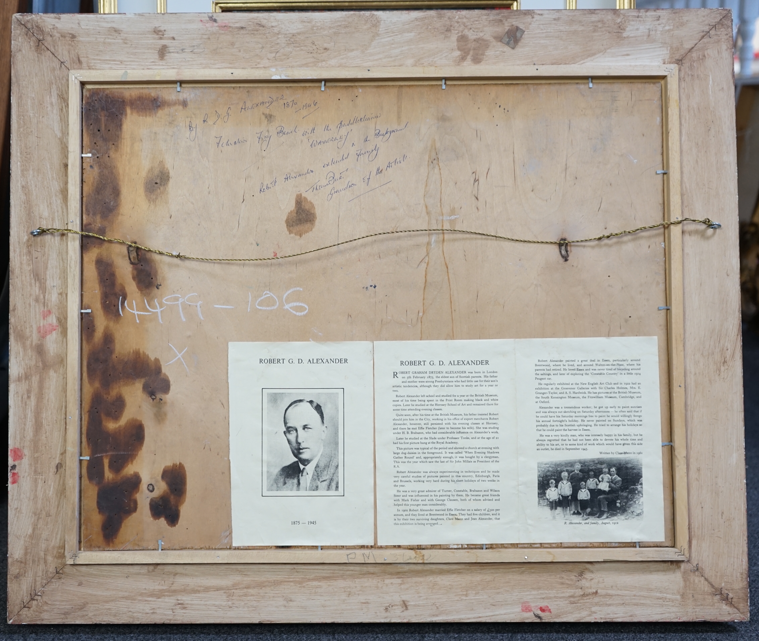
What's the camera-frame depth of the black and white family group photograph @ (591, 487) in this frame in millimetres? About 750 mm
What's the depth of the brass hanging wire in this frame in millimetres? About 762 mm
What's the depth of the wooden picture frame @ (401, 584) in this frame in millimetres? About 751 mm
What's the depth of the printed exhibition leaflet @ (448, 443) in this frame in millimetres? About 750 mm
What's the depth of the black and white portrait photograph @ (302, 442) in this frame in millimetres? About 752 mm
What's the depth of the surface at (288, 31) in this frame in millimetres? About 763 mm
